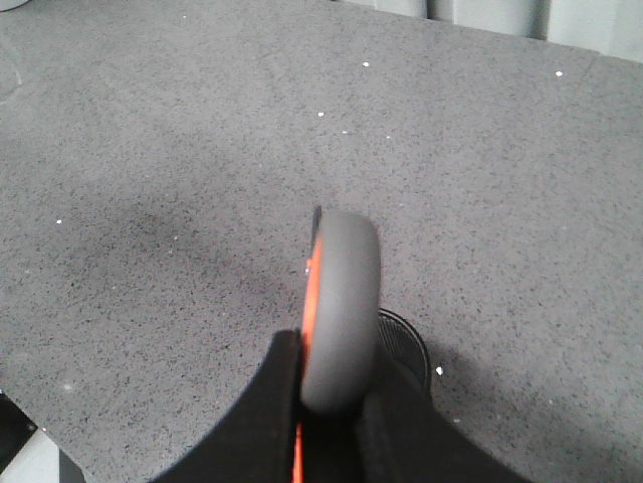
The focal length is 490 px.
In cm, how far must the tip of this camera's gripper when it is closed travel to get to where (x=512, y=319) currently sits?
33.5

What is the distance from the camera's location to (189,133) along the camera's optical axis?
63.4 centimetres

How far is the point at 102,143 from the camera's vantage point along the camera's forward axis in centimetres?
66.0

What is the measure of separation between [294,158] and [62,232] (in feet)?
0.941

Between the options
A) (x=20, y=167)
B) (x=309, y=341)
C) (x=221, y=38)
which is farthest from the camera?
(x=221, y=38)

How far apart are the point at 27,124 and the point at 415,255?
1.984ft

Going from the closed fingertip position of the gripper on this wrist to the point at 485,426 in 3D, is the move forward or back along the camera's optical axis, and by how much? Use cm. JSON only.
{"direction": "forward", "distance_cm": 25.6}

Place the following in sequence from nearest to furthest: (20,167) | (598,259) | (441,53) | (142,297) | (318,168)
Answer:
(598,259), (142,297), (318,168), (441,53), (20,167)

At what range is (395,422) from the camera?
74mm

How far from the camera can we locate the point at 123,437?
16.99 inches

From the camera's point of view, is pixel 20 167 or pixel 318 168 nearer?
pixel 318 168

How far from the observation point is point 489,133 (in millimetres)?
524

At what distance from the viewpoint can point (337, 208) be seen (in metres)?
0.515

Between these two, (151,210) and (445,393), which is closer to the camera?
(445,393)

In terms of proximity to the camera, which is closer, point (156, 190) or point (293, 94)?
point (156, 190)

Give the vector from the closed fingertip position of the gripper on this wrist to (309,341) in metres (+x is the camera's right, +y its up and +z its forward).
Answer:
(-0.003, 0.013, -0.034)

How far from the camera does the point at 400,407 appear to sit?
7.8cm

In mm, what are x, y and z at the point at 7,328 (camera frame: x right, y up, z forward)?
(-335, -103, 523)

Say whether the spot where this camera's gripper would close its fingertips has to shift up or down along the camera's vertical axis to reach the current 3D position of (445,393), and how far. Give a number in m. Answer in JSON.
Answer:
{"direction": "down", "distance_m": 0.097}

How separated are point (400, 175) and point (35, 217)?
444 millimetres

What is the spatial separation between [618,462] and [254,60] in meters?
0.607

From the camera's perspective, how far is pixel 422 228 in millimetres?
478

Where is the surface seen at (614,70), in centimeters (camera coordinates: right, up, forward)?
(30.9, 17.1, 53.1)

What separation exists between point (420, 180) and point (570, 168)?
141 millimetres

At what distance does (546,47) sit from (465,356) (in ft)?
1.255

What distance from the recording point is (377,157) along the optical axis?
541 millimetres

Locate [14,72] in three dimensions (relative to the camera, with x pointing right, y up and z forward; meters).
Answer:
(-0.511, 0.259, 0.815)
